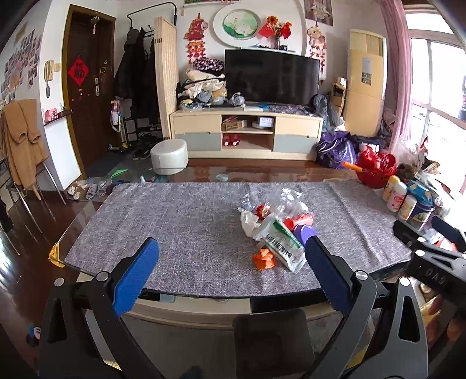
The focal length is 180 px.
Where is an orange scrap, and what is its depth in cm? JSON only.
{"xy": [264, 259], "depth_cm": 33.1}
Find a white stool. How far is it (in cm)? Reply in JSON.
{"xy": [169, 156], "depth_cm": 130.5}
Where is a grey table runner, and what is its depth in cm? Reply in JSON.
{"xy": [175, 222], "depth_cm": 45.9}
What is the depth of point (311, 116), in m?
1.53
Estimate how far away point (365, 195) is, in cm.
55.4
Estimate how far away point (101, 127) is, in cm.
182.4
